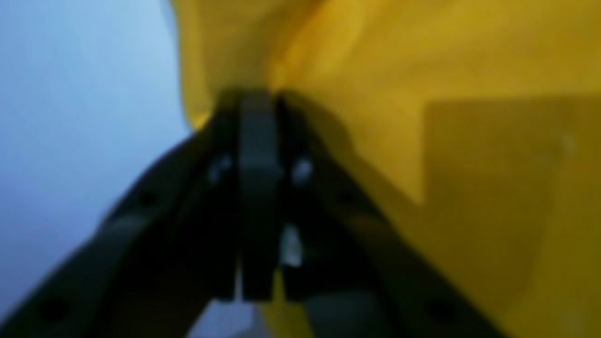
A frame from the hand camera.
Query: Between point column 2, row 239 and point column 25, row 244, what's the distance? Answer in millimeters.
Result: 7 mm
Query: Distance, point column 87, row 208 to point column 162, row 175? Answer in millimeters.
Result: 55 mm
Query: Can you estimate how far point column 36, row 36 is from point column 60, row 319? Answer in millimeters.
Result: 92 mm
